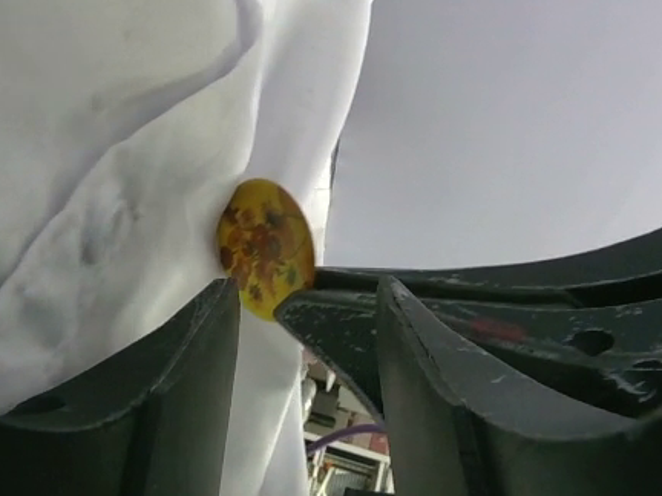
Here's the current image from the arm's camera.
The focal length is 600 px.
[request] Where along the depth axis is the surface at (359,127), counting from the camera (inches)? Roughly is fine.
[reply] 20 in
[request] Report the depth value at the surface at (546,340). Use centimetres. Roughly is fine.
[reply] 15 cm
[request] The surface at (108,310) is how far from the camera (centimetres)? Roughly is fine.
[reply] 11 cm
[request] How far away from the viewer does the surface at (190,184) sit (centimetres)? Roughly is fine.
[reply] 13 cm
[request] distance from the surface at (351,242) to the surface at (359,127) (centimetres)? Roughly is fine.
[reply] 18 cm
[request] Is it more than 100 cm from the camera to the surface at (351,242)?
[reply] no
